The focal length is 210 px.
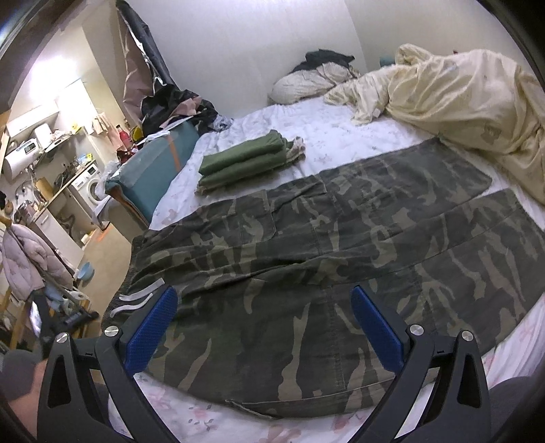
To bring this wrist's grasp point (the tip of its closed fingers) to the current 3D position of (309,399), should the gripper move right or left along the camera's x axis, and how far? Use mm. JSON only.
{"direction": "right", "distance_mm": 52}

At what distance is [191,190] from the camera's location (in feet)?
2.245

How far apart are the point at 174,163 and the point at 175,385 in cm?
90.0

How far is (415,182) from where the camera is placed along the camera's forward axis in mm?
361

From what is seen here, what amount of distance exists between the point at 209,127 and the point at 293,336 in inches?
56.49

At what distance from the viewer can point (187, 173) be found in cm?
82.0

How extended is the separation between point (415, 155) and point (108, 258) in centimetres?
230.2

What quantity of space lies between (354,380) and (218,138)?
1.238 metres

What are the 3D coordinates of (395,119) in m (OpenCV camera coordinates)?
(0.491, -0.400, 0.595)

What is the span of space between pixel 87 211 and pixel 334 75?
3059 millimetres

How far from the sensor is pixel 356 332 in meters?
0.228

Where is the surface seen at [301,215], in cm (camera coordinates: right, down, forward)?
(7.7, -2.3, 42.9)

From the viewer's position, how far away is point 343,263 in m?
0.293

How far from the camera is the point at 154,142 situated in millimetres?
752

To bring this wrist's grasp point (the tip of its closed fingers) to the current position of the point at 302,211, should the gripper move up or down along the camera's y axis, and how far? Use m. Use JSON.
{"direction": "up", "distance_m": 0.070}

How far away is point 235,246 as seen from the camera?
39.4 cm

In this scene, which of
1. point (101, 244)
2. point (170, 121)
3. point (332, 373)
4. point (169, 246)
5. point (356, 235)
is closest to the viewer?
point (332, 373)

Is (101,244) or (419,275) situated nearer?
(419,275)

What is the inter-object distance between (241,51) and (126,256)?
1.886m

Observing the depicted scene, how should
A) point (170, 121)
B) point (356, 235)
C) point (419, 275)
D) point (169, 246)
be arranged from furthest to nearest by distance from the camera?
point (170, 121) → point (169, 246) → point (356, 235) → point (419, 275)

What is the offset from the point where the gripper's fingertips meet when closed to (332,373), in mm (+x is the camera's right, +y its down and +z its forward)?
(82, 143, 71)

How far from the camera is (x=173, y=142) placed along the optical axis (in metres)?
0.908

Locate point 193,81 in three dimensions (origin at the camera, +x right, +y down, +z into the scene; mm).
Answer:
(-552, -1129, 1280)

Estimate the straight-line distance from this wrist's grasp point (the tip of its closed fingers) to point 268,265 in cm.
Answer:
21.2

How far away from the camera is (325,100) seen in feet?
3.502

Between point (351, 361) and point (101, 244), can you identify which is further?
point (101, 244)

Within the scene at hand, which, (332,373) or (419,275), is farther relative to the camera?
(419,275)
